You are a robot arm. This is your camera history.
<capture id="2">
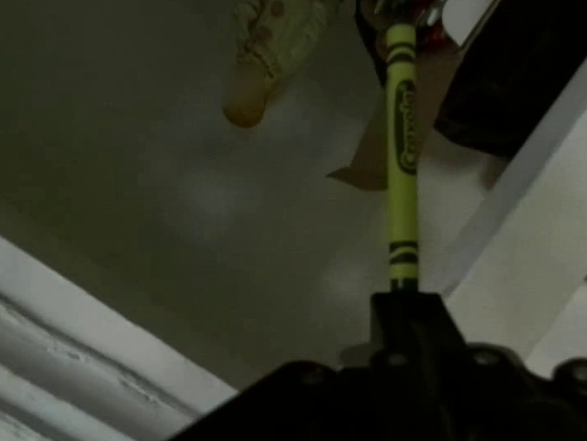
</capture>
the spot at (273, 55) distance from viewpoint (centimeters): 40.8
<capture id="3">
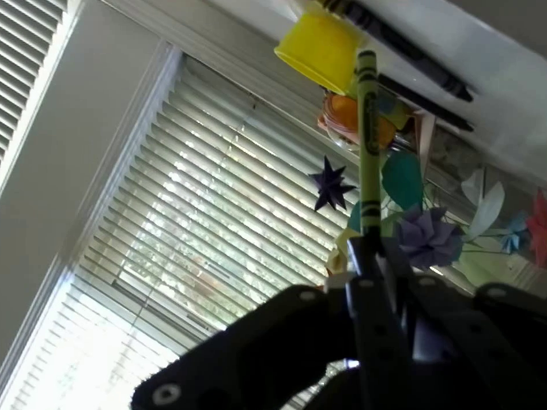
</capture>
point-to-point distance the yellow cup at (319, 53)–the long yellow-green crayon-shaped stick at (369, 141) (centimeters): 12.7
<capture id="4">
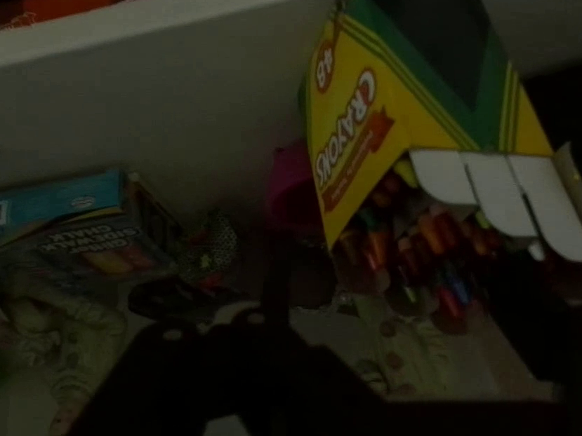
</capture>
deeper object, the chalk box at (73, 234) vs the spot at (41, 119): chalk box at (73, 234)
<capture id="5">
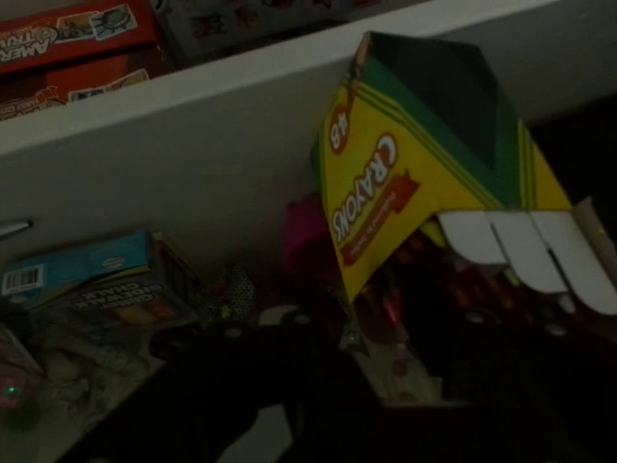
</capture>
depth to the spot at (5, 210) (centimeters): 22.3
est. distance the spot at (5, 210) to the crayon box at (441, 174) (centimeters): 20.4
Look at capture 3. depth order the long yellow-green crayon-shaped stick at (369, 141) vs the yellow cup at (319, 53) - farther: yellow cup
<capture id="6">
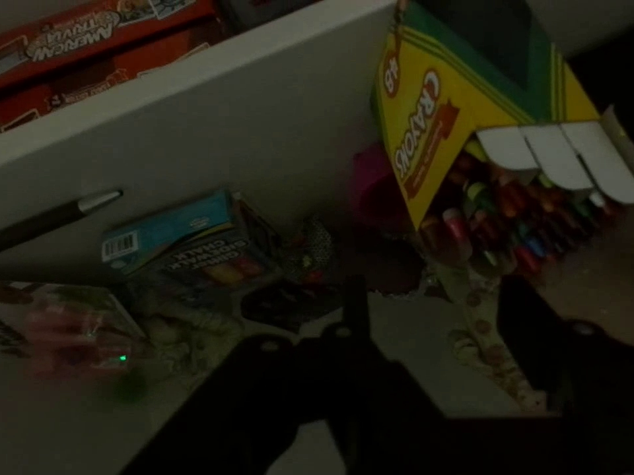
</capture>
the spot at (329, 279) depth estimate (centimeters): 33.0
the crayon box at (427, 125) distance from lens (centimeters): 20.0
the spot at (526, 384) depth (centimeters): 29.8
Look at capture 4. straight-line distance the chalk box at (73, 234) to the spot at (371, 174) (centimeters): 17.7
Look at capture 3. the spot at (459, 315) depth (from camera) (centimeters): 10.1
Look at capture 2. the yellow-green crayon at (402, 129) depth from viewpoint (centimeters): 17.6
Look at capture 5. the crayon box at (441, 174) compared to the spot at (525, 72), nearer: crayon box at (441, 174)
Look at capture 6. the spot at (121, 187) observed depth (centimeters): 28.0
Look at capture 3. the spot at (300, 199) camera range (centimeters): 64.9
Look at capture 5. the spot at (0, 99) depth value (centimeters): 39.1
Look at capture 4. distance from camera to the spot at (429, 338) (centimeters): 29.4
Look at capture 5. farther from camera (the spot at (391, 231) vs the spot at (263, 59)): spot at (263, 59)
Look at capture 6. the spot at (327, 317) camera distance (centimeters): 55.4
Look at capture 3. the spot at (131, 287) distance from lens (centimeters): 73.3
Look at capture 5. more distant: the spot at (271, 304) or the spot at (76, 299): spot at (271, 304)
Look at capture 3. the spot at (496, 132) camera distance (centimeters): 30.7
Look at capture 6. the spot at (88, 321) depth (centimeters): 34.0
